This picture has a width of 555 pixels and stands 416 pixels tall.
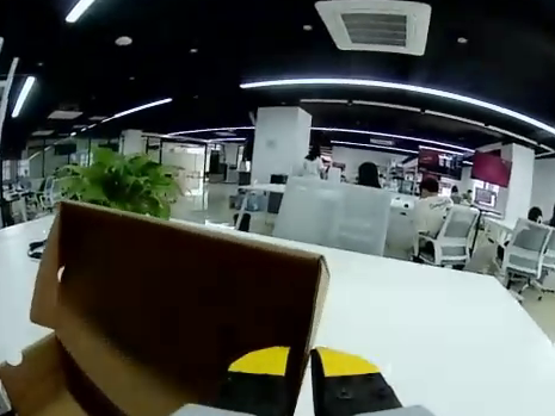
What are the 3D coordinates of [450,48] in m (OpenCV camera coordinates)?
(1.834, -1.850, 1.853)

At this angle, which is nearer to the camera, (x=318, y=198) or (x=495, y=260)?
(x=318, y=198)

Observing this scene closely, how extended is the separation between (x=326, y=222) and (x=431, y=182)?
2.008 metres

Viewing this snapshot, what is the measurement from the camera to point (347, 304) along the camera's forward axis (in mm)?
516

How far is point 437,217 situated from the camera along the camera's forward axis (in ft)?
6.855

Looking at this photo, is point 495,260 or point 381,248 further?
point 495,260

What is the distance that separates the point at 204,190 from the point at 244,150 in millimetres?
1119

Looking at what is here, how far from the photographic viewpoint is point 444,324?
1.366 ft

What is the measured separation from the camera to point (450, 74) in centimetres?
240.6

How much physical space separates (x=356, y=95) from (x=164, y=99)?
3.729 m

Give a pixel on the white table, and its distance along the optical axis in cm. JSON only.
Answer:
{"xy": [454, 337], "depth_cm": 36.5}

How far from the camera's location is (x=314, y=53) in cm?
277.5

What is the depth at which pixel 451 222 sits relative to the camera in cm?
195.1

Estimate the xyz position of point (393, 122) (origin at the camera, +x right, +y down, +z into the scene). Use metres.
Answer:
(2.359, -1.847, 4.631)

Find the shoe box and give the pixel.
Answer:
(161, 326)

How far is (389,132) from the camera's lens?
467.7 cm

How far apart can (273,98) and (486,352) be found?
204.68 inches

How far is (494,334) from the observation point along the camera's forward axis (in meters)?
0.347
